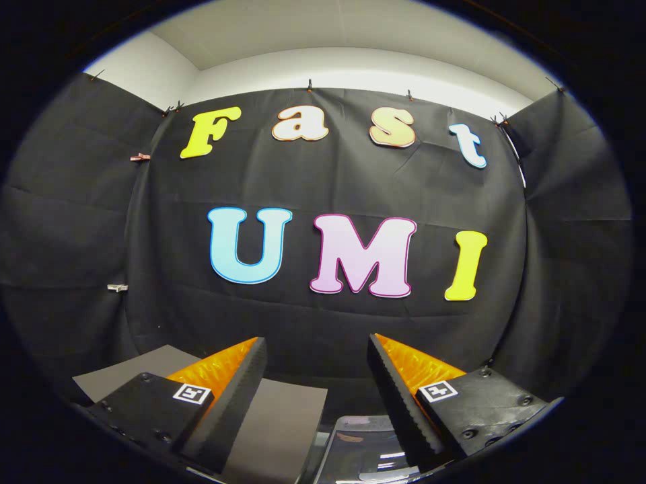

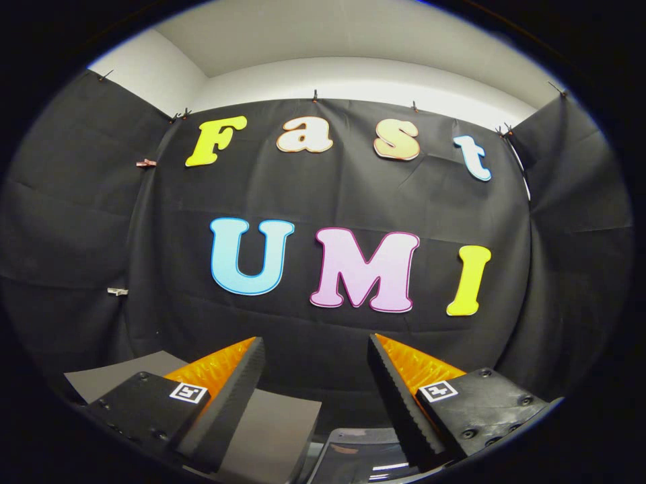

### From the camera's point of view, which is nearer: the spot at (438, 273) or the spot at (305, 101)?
spot at (438, 273)

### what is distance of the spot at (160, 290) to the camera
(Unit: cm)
74.9

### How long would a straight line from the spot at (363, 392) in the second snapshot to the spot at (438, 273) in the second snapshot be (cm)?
61.8

